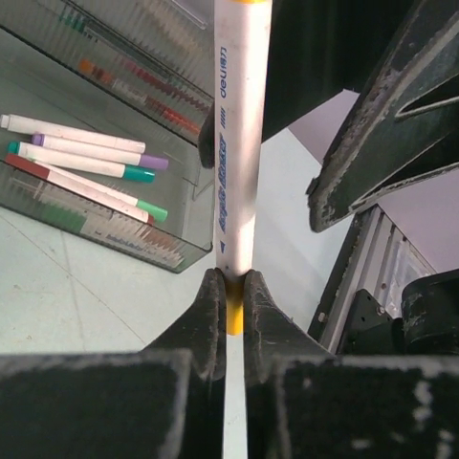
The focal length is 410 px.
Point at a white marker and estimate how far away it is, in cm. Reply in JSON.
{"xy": [66, 145], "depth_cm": 34.1}
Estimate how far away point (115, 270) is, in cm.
33.5
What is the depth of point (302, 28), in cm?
13.9
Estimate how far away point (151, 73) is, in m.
0.33
